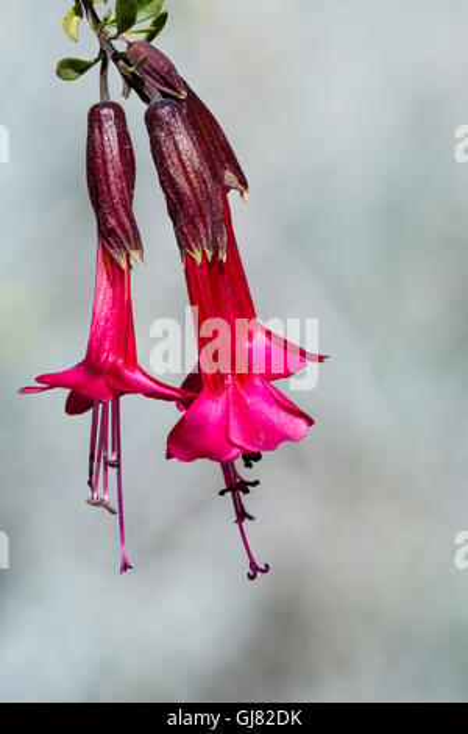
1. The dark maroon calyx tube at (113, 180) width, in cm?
The dark maroon calyx tube at (113, 180) is approximately 0.8 cm in width.
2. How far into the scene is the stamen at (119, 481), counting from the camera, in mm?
The z-distance from the camera to the stamen at (119, 481) is 231 mm.
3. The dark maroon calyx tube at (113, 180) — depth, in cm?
Relative to the camera, the dark maroon calyx tube at (113, 180) sits at a depth of 23.6 cm.
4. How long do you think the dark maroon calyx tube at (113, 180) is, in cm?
The actual length of the dark maroon calyx tube at (113, 180) is close to 2.9 cm.
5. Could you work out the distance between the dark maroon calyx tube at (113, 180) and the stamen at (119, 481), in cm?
The Euclidean distance from the dark maroon calyx tube at (113, 180) to the stamen at (119, 481) measures 5.3 cm.
